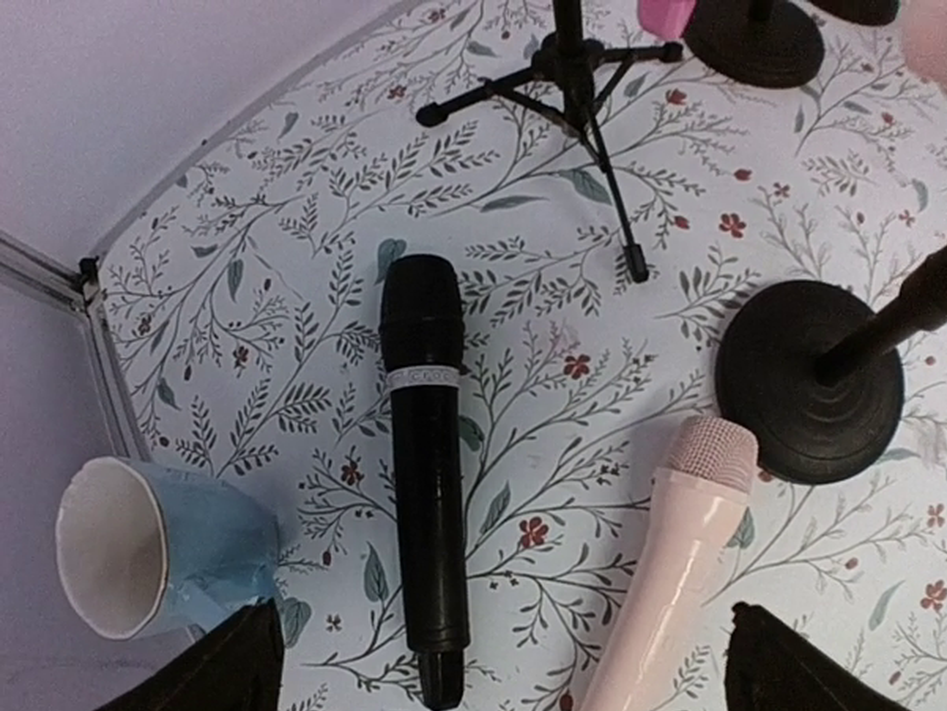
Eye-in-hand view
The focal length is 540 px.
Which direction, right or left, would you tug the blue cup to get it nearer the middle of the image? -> right
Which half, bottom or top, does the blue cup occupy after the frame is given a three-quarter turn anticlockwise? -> top
